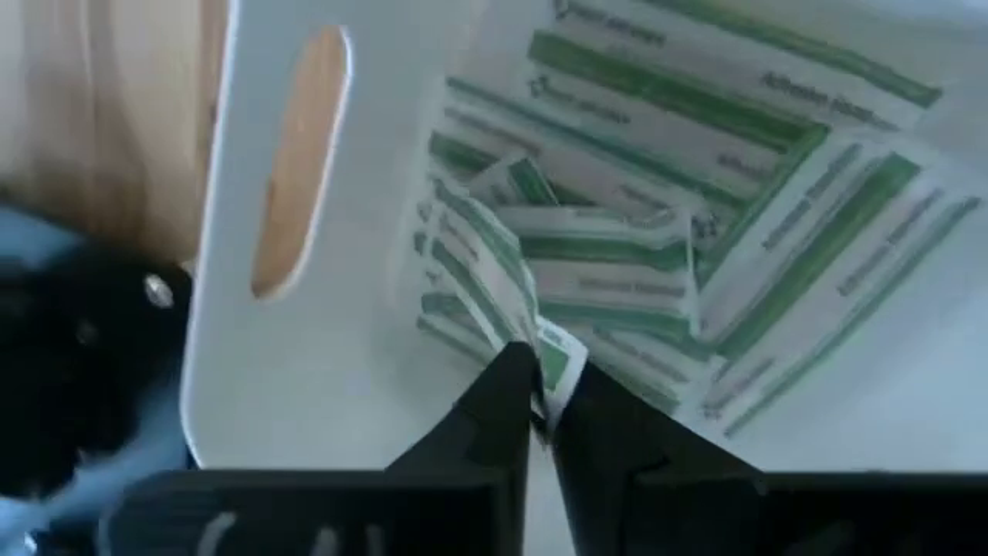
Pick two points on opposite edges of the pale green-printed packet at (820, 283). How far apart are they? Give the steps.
True size ≈ 2.8 cm
Opposite edges: (790, 255), (865, 324)
Apparent size = √((865 − 790)² + (324 − 255)²) = 102 px
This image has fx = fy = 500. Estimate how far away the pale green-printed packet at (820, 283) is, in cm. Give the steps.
Depth = focal length × true size ÷ apparent size = 500 × 2.8 ÷ 102 = 13.7 cm
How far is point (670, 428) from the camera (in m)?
0.07
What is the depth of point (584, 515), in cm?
7.6
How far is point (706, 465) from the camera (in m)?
0.06
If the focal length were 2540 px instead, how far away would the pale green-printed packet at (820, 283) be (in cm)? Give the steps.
Depth = focal length × true size ÷ apparent size = 2540 × 2.8 ÷ 102 = 69.7 cm
